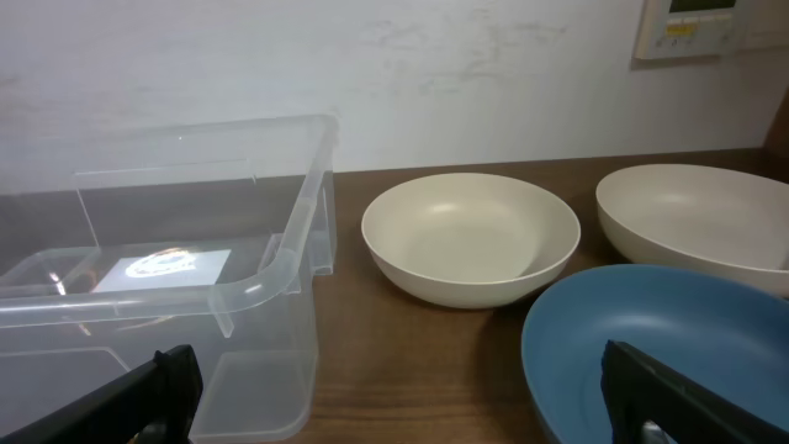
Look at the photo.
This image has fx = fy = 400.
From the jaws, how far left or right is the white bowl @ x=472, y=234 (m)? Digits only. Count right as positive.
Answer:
+0.087
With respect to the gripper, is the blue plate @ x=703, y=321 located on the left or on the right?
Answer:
right
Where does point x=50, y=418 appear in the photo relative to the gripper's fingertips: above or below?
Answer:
below
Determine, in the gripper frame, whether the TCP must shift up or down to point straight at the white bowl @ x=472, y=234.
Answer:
down
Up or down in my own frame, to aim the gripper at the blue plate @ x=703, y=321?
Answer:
down
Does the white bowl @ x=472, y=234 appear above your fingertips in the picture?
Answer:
yes
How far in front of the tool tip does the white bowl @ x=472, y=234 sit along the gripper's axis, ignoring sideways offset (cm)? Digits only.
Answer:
32.2
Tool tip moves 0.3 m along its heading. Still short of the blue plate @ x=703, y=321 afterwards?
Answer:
no
